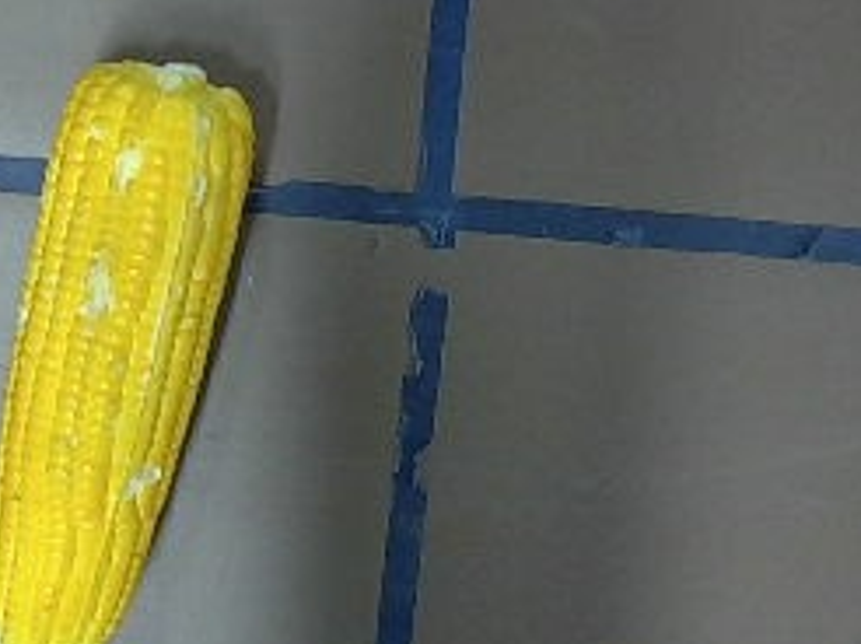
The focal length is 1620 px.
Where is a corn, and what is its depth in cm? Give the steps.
Position in the image: (148, 176)
Endpoints: (7, 382), (188, 420)
Apparent size = sqrt((188 - 7)**2 + (420 - 382)**2) = 185 px
Real size ~ 4.7 cm
Distance = focal length * real size / apparent size = 1620 * 4.7 / 185 = 41.2 cm
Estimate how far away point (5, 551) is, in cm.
41.6
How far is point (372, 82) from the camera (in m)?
0.44
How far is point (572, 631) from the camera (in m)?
0.46
